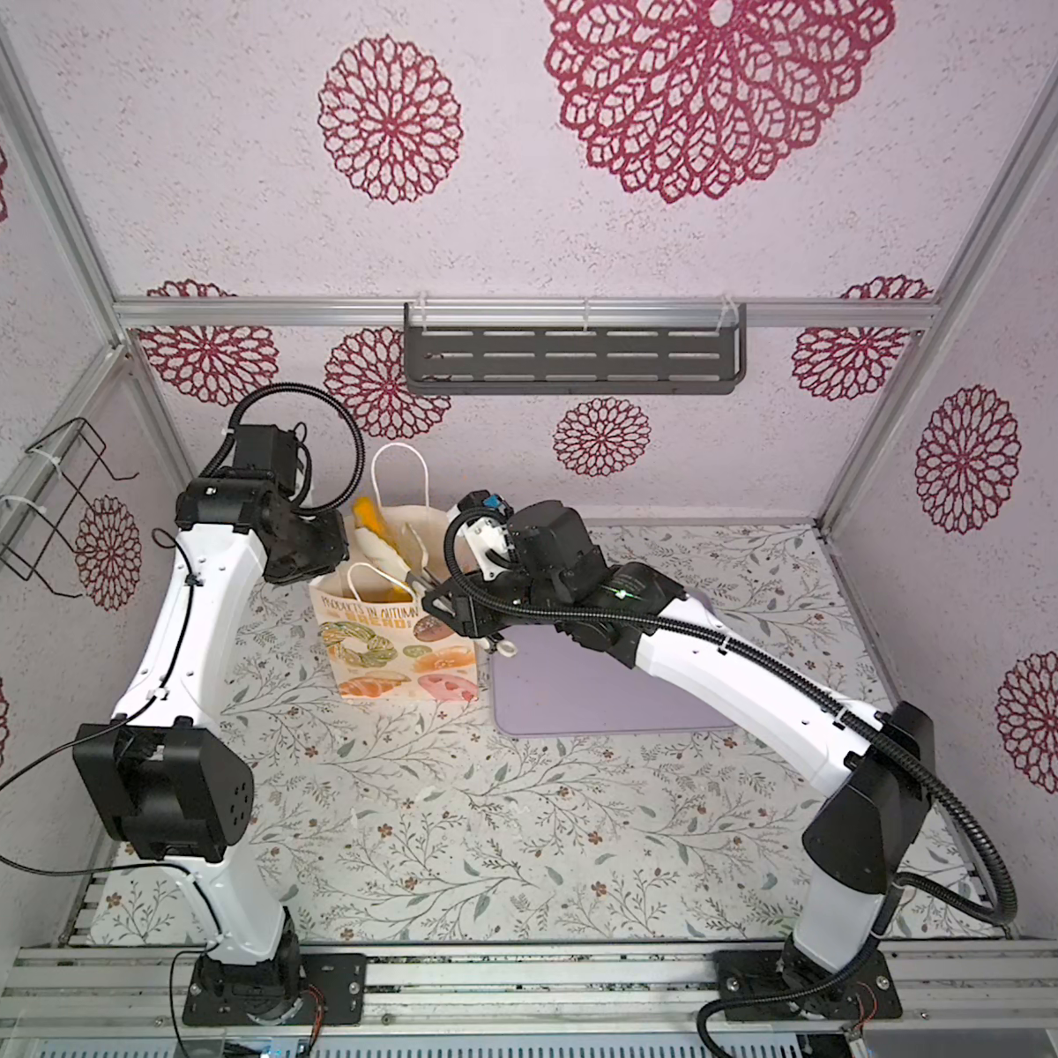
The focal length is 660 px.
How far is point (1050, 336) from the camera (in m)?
0.79
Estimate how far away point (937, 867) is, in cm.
84.7
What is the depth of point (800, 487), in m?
1.24
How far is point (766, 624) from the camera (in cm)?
109.5
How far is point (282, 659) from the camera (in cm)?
105.3
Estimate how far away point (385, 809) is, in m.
0.90
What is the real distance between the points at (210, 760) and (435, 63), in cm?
77.5
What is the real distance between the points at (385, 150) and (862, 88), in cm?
56.3
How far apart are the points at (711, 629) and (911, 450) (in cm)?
76.8
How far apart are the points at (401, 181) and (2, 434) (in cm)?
56.8
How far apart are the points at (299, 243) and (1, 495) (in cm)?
48.7
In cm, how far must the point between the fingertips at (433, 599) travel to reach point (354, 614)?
11.6
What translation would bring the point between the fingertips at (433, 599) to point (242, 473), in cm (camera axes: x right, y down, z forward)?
-17.5, -12.5, -12.2
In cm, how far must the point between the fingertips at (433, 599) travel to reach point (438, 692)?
27.8
